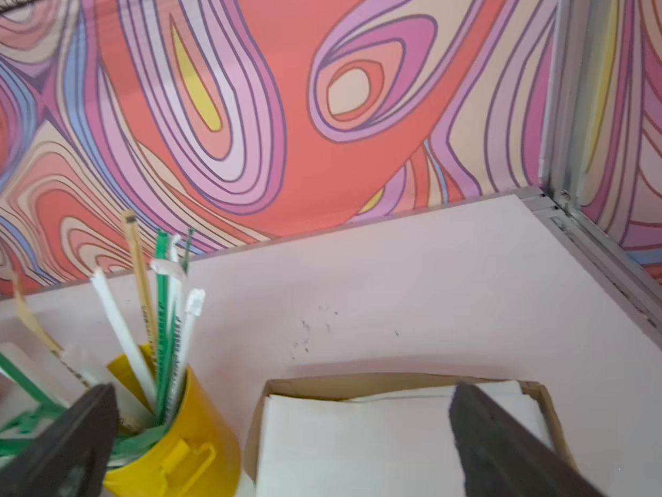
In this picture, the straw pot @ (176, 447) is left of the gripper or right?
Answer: Left.
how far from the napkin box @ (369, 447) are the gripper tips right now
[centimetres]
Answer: 22.0 centimetres.
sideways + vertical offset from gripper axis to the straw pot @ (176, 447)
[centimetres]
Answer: Left 7.3 centimetres, down 16.0 centimetres.
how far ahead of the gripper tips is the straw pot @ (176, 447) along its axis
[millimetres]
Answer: 85 millimetres.
